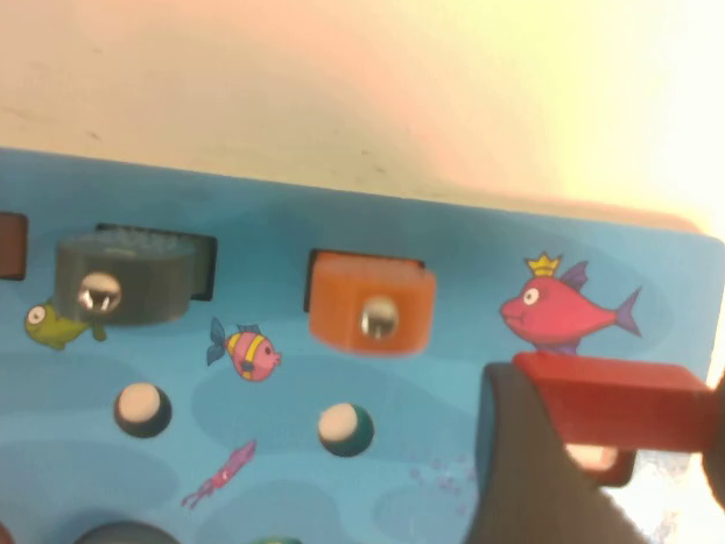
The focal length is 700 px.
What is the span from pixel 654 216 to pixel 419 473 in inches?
3.19

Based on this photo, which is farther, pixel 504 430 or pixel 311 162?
pixel 311 162

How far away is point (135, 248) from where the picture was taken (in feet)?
0.440

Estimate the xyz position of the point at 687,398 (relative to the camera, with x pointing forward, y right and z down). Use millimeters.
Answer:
(125, 57, 22)

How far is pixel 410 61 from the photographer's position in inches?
6.14

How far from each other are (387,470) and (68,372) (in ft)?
0.256

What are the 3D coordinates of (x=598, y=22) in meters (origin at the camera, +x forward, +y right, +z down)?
(0.156, 0.051, -0.054)

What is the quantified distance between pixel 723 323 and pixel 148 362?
136mm

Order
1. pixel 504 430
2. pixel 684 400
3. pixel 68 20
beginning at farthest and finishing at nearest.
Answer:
pixel 68 20
pixel 684 400
pixel 504 430

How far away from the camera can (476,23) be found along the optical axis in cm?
15.5

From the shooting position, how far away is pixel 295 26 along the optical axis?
155 mm

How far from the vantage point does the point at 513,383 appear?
10.4 centimetres

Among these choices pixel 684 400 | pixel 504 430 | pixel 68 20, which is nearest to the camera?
pixel 504 430

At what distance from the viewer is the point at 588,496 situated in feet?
0.243

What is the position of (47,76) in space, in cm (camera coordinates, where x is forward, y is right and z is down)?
(15.6, -6.9, -4.3)

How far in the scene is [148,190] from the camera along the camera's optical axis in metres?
0.157

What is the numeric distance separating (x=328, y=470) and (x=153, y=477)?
0.041 meters

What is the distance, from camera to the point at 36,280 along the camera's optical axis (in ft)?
0.522

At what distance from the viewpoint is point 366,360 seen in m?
0.165

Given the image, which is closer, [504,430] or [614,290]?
[504,430]

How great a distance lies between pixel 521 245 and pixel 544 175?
0.054 ft

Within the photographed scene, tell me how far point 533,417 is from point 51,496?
0.409ft

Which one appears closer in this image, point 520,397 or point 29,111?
point 520,397
